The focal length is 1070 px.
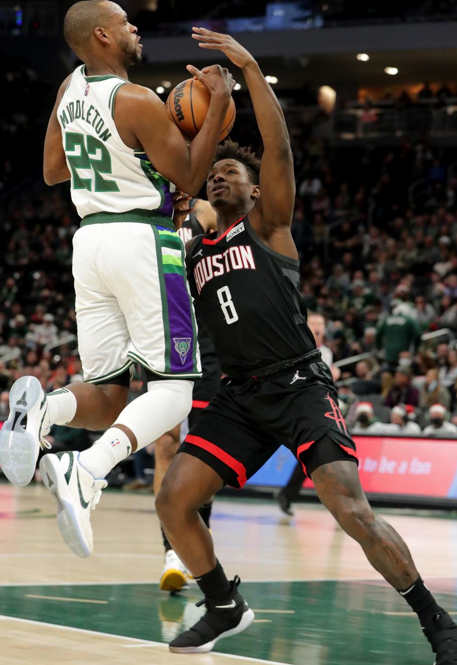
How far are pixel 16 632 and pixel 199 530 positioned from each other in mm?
917

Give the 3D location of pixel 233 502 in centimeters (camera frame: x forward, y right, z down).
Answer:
(1329, 7, 211)

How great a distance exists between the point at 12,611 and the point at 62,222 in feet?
72.4

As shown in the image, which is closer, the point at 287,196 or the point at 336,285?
the point at 287,196

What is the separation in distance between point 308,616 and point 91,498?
1.92 m

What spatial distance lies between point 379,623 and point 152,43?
22.4 meters

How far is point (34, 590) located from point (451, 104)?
21.4 metres

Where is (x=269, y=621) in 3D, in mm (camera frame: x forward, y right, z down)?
(5113, 195, 1385)

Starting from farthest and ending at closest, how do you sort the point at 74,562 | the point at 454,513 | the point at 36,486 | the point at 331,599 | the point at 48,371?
1. the point at 48,371
2. the point at 36,486
3. the point at 454,513
4. the point at 74,562
5. the point at 331,599

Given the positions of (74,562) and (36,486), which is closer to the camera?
(74,562)

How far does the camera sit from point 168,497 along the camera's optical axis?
173 inches

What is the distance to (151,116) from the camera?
13.2 feet

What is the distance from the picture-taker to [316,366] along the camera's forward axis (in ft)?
14.7

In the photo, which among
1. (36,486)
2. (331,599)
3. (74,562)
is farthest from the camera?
(36,486)

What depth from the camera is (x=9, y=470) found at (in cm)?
370

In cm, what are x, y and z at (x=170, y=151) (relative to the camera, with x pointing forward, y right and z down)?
(406, -22, -69)

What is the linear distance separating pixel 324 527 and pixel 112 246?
6743 millimetres

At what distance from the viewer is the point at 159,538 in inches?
347

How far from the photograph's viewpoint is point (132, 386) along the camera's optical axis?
50.6ft

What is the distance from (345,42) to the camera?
79.9ft

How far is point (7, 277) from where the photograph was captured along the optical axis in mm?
24937

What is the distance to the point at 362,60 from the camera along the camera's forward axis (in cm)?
2608

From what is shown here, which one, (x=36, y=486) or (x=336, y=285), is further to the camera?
(x=336, y=285)
